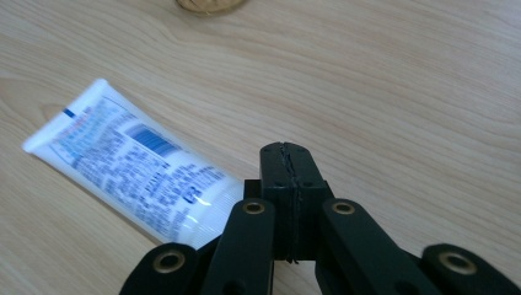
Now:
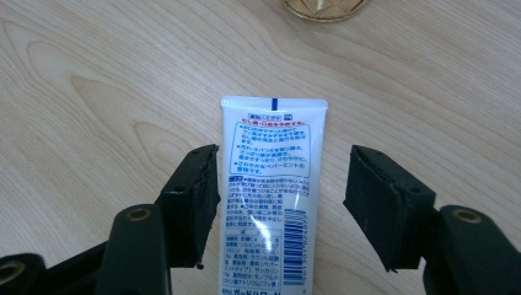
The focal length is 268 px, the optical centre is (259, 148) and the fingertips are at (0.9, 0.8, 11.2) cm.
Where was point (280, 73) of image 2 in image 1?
[176, 54]
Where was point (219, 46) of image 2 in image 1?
[125, 42]
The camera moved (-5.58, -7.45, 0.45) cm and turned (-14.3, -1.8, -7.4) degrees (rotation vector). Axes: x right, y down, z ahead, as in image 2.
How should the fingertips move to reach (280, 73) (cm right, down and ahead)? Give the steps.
Same point in image 1: (176, 54)
Lens distortion: small
With the camera's turn undone = (176, 54) rotated by (14.3, 1.8, 7.4) degrees = (193, -40)
Shift in y = -40 - 73 = -113 px
Pixels from centre = -40 - 148 = -188 px
Depth = (focal length * move down - pixels from centre * move ahead) / shift = (268 * (-7.45) - (-188) * 0.45) / (-113) = (-1996.6 - (-84.6)) / (-113) = -1912 / (-113) = 16.9 cm
Right of the camera = (x - centre x) * depth / focal length = (280 - 259) * 16.9 / 268 = 1.3 cm
Down from the camera = (y - centre y) * depth / focal length = (73 - 148) * 16.9 / 268 = -4.7 cm
Offset = (right, down, depth) - fingertips = (1.3, -4.7, 16.9) - (0.9, 0.8, 11.2) = (0.4, -5.5, 5.7) cm
Would the fingertips close on that exact spot? no
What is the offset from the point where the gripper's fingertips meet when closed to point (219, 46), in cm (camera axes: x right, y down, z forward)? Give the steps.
Same point in image 1: (125, 42)
Lens distortion: small
With the camera's turn undone = (125, 42) rotated by (14.3, 1.8, 7.4) degrees = (137, -63)
Shift in y = -63 - 46 = -109 px
Pixels from centre = -63 - 148 = -211 px
Depth = (focal length * move down - pixels from centre * move ahead) / shift = (268 * (-7.45) - (-211) * 0.45) / (-109) = (-1996.6 - (-94.95)) / (-109) = -1901.65 / (-109) = 17.4 cm
Right of the camera = (x - centre x) * depth / focal length = (219 - 259) * 17.4 / 268 = -2.6 cm
Down from the camera = (y - centre y) * depth / focal length = (46 - 148) * 17.4 / 268 = -6.6 cm
Offset = (right, down, depth) - fingertips = (-2.6, -6.6, 17.4) - (0.9, 0.8, 11.2) = (-3.5, -7.4, 6.2) cm
Would the fingertips close on that exact spot? no
